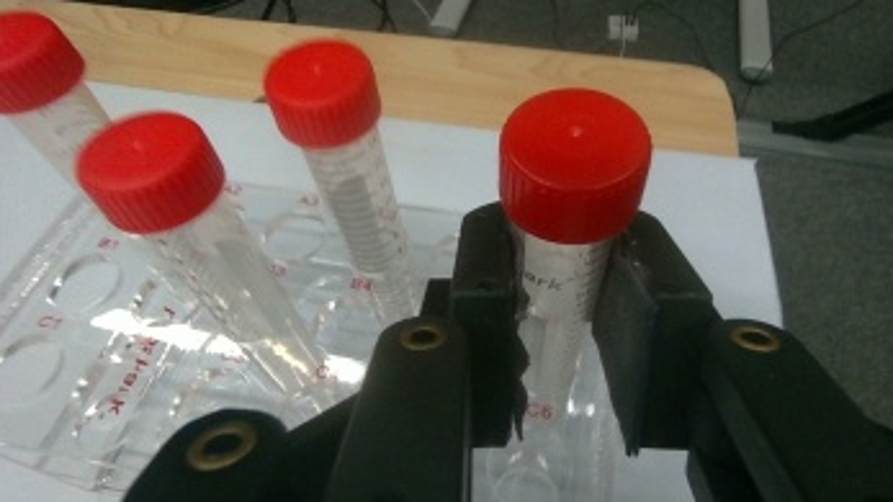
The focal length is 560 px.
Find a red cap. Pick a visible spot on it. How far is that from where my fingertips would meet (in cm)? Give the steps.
Where the fingertips would meet: at (544, 253), depth ≈ 11.2 cm
Red cap: at (19, 60), depth ≈ 11.0 cm
Ahead = object depth - fingertip depth = 11.0 - 11.2 = -0.2 cm
Right of the fingertips ≈ -10.4 cm
Down from the fingertips ≈ -3.8 cm
Distance = √(ahead² + right² + down²) = √((-0.2)² + (-10.4)² + (-3.8)²) = 11.1 cm
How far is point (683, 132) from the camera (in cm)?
30.6
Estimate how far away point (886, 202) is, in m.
1.053
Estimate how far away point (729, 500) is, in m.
0.066
